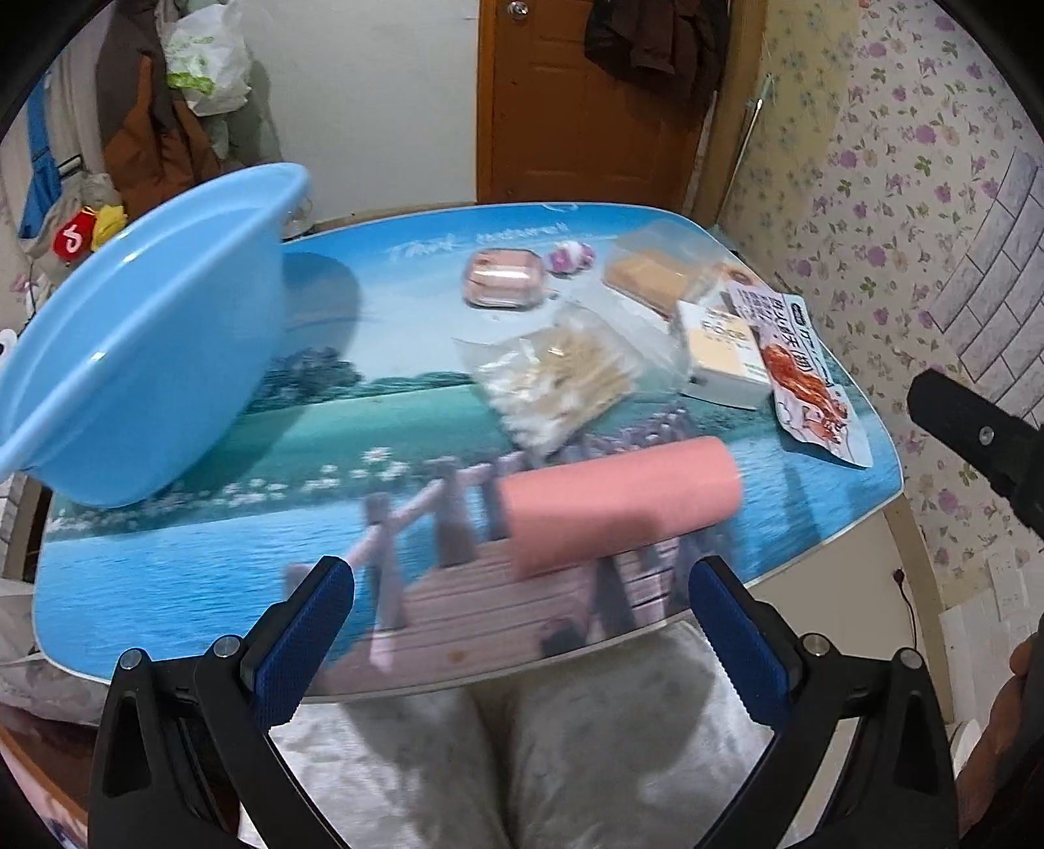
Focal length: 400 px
Judging by the image, how wide do you think the pink roll is in centimetres? No need to be exact. Say it as you would aloud.

Three centimetres.

Now find how far the snack packet at (813, 411) is from the small toy at (571, 257). Report lengths in centimetres. No need to be exact. Say it as you would aloud.

Eighteen centimetres.

What distance is the pink roll from the camera at in centimetres? No need to be exact. Say it as you would aloud.

Twelve centimetres.

